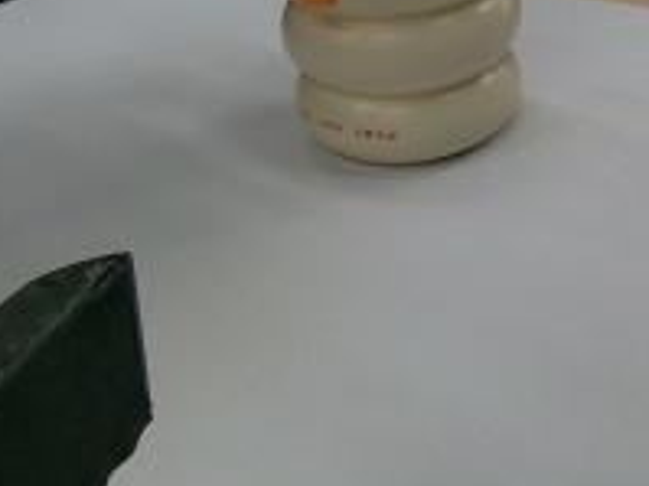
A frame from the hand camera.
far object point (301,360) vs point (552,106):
point (552,106)
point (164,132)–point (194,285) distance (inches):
5
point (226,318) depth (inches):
10
